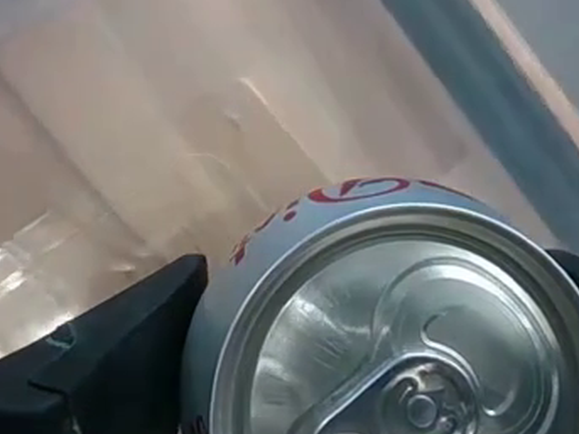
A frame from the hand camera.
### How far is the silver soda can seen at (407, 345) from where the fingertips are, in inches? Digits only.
1.1

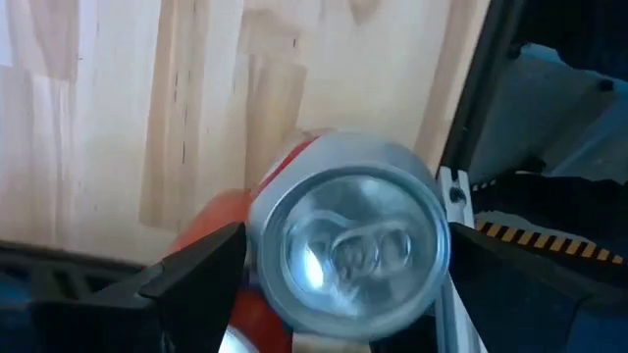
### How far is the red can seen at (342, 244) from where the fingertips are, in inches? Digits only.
0.7

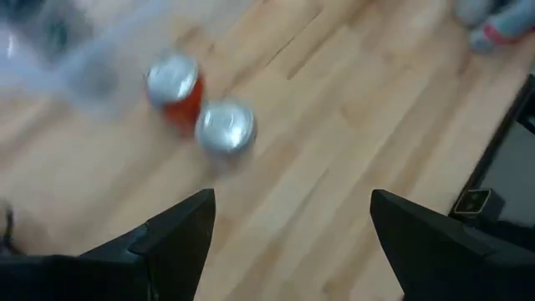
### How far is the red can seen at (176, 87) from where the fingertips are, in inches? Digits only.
8.4

